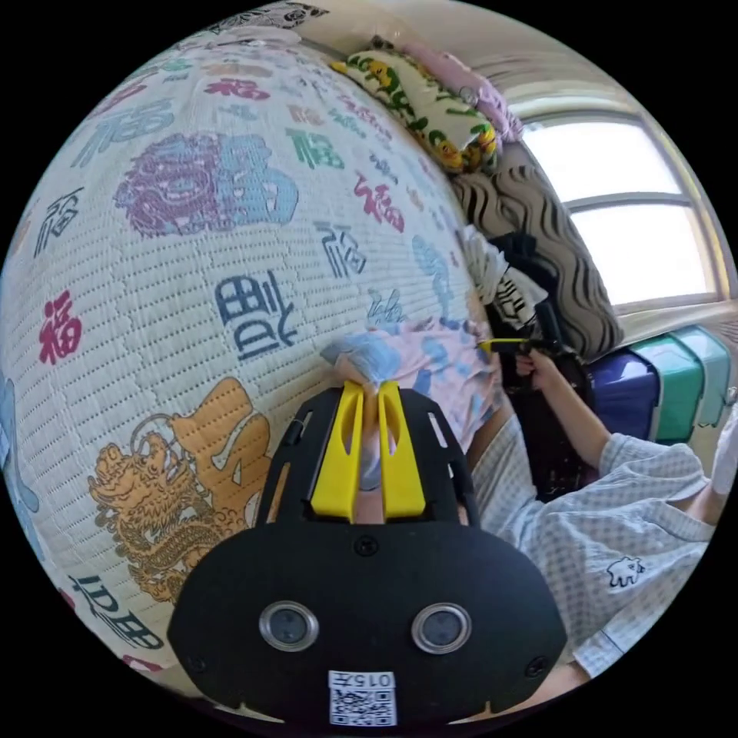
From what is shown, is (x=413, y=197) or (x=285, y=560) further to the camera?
(x=413, y=197)

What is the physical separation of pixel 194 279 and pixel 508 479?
0.63 metres

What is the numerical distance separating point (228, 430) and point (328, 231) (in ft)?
0.80

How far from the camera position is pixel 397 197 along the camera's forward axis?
360 mm

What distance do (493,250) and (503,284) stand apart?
127mm

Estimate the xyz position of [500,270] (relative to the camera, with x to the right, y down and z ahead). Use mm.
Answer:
(434, -358, 611)

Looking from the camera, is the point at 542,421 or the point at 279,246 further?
the point at 542,421

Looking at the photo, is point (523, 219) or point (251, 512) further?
point (523, 219)

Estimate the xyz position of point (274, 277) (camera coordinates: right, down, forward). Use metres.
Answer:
(-0.093, -0.092, 0.180)

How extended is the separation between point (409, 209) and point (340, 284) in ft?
1.05

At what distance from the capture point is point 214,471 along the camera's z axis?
0.13m

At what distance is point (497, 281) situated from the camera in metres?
0.64

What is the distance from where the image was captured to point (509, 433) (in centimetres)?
48.5

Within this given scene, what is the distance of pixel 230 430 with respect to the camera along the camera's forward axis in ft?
0.47

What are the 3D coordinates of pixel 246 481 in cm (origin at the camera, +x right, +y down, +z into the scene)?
(-10.3, 8.6, 14.5)

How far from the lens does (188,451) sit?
0.388 ft

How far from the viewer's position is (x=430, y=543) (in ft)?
0.15

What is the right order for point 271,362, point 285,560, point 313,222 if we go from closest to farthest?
point 285,560, point 271,362, point 313,222

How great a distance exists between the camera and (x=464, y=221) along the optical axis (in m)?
0.81

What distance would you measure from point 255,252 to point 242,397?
5.23 inches

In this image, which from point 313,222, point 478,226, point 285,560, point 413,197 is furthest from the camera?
point 478,226

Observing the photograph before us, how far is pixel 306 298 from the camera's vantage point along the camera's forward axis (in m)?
0.20
